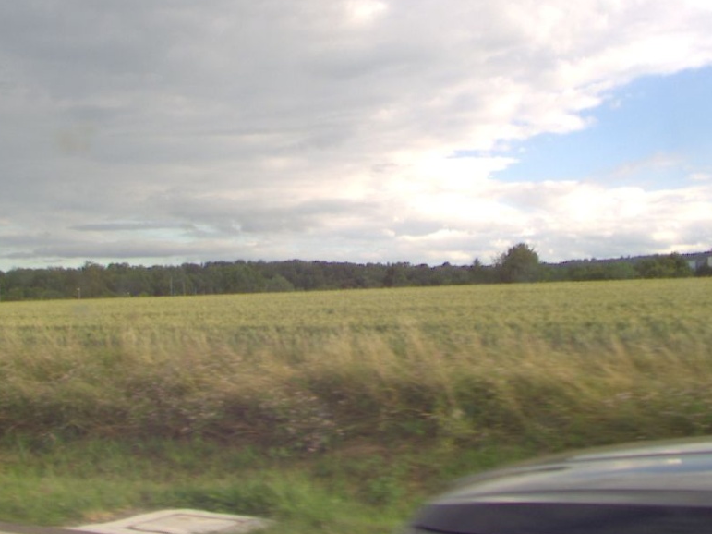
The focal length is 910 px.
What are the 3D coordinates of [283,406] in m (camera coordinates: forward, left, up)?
(11.10, 0.93, -1.65)

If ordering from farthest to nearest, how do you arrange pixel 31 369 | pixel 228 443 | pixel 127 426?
pixel 31 369 > pixel 127 426 > pixel 228 443

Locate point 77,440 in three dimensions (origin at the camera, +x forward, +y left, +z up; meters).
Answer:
(12.46, 3.98, -2.36)

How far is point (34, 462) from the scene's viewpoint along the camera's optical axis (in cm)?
1207

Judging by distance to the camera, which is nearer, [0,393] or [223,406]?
[223,406]

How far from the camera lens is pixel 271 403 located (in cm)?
1125

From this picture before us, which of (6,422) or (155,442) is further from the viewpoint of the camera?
(6,422)

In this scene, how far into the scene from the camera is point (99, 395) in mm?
12742

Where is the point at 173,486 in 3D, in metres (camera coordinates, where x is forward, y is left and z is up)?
(9.01, 1.88, -2.15)

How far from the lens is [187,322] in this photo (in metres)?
22.6

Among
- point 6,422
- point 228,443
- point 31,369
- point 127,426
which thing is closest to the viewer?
point 228,443

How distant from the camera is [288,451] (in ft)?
35.2

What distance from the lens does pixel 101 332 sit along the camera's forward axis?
22.1 meters

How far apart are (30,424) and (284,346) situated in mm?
5760

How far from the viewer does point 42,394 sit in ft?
43.2

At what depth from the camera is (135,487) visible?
33.2 feet

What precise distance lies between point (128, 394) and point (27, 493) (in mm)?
4321

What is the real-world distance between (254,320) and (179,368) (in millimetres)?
10012

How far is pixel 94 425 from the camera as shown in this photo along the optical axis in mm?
12489

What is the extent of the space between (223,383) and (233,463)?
1.34m

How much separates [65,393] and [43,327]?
11970 millimetres

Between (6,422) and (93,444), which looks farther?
(6,422)

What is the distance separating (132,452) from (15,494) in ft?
10.9
